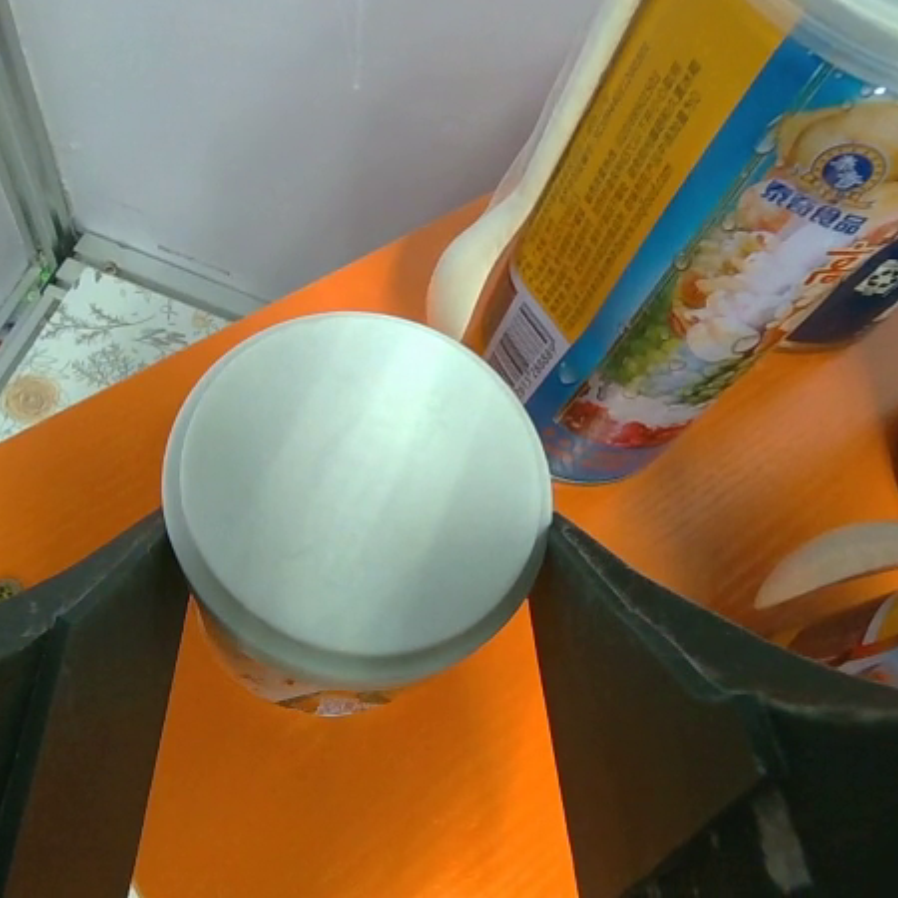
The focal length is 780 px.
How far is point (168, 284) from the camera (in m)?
0.62
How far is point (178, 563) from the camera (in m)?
0.13
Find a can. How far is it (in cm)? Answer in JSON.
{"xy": [747, 158], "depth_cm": 11.5}
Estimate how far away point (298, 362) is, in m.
0.13
